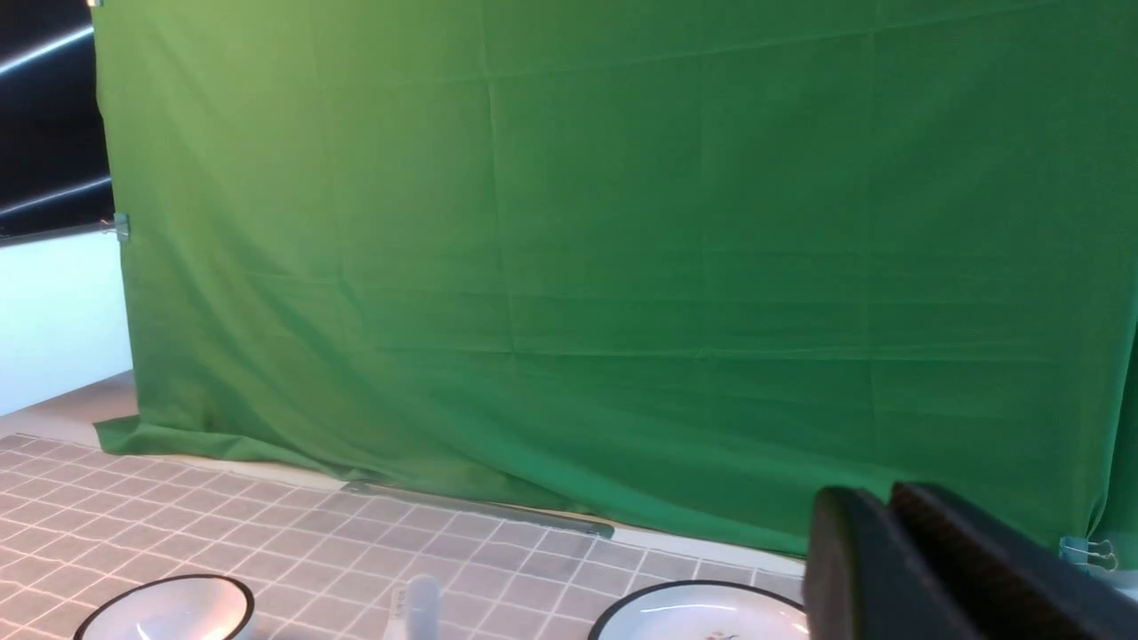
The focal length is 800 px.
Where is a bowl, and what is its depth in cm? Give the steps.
Pixel: (188, 607)
Endpoints: (101, 607), (253, 607)
Apparent size = 253 - 101 = 152 px
Real size ≈ 10.8 cm
Depth = focal length * real size / apparent size = 800 * 10.8 / 152 = 56.8 cm
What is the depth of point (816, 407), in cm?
71.2
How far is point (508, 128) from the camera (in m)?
0.76
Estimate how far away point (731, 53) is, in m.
0.68
